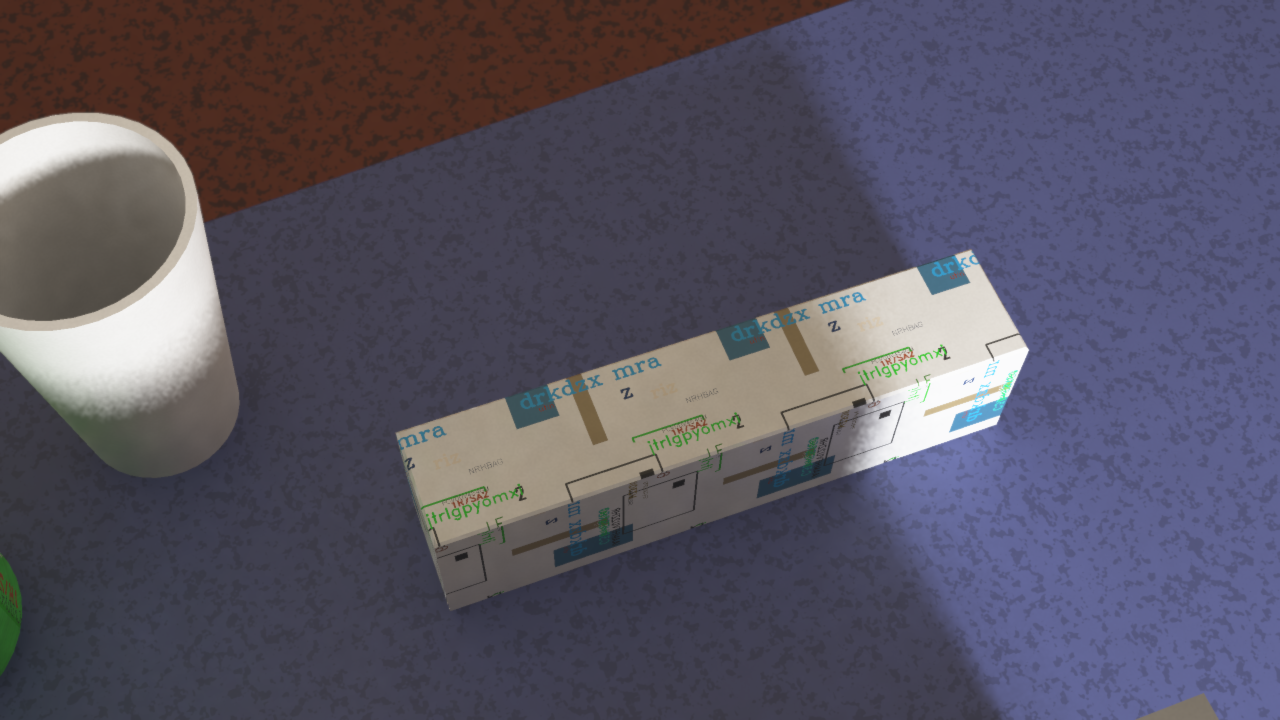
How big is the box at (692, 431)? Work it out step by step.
True span: about 18.1 cm
Edge pixels: (420, 522), (1013, 325)
Span in pixels = sqrt((1013 - 420)^2 + (522 - 325)^2) = 625 px
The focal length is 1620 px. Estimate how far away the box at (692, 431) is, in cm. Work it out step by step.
Distance from the camera = focal length * true span / span in pixels = 1620 * 18.1 / 625 = 46.9 cm
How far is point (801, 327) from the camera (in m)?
0.473
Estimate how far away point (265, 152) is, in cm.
137.2
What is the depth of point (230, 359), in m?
0.492
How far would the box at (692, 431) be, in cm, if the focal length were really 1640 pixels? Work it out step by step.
Distance from the camera = focal length * true span / span in pixels = 1640 * 18.1 / 625 = 47.5 cm
